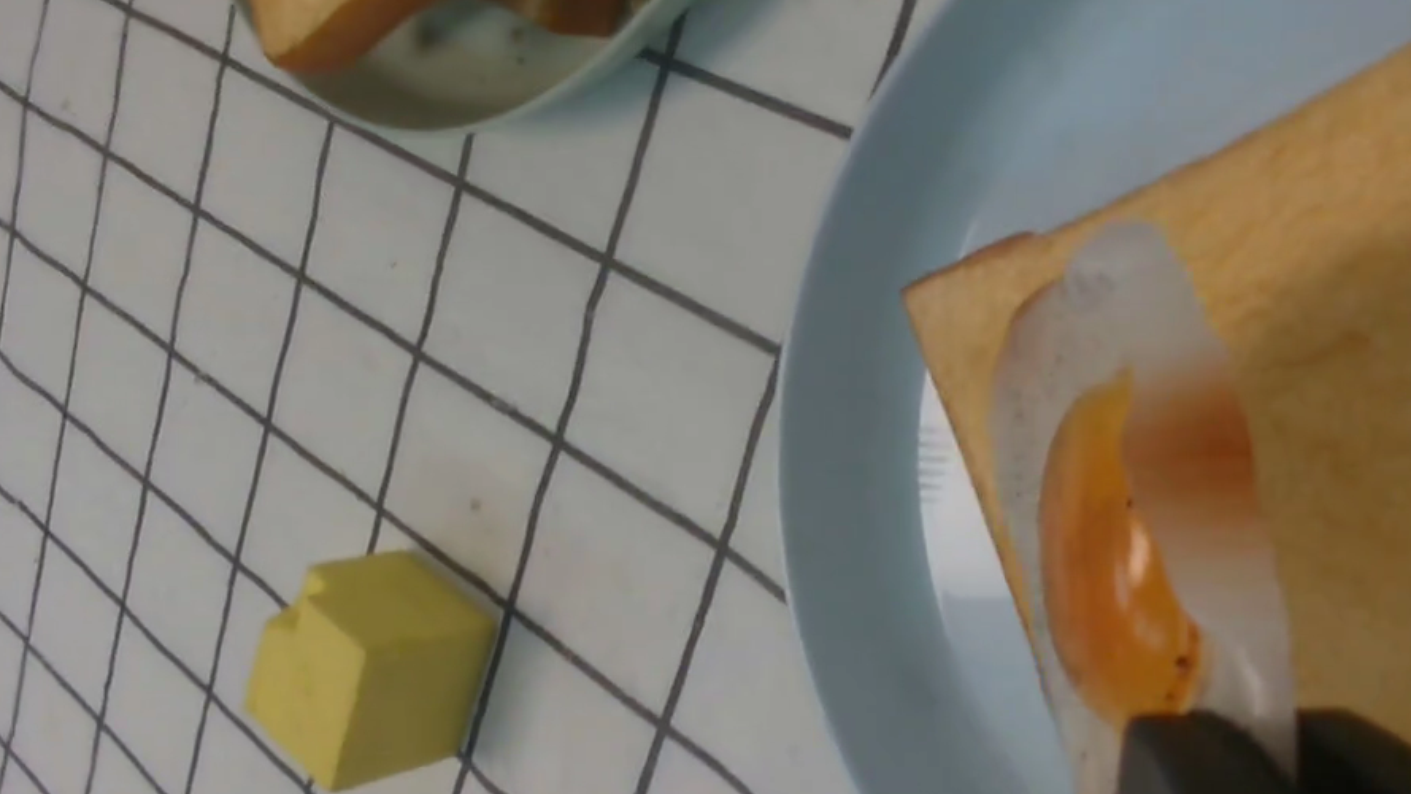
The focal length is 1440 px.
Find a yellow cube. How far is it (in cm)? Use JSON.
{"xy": [375, 650], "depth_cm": 30.0}
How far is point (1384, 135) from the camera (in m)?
0.153
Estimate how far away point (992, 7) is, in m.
0.216
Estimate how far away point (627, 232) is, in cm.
28.7
